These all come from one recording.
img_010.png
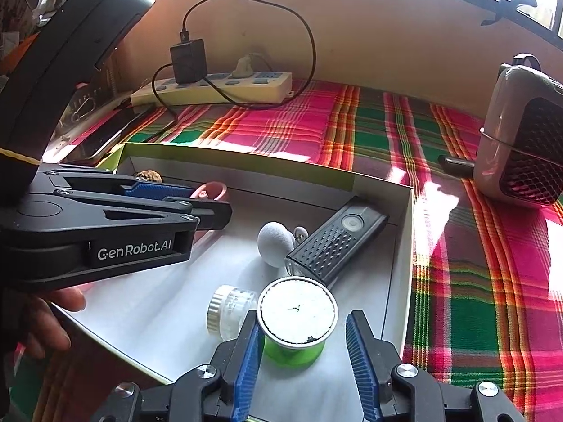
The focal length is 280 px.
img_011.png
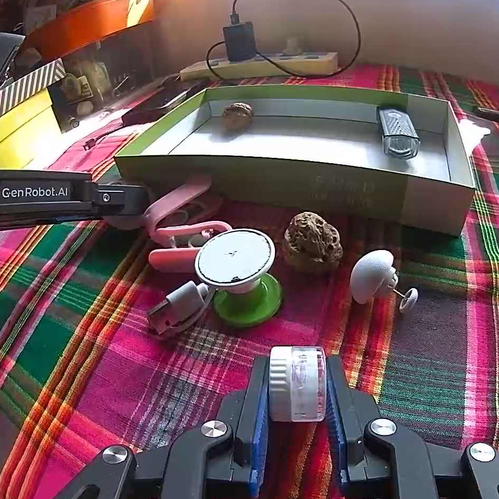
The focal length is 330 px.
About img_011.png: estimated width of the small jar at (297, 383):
19 millimeters.
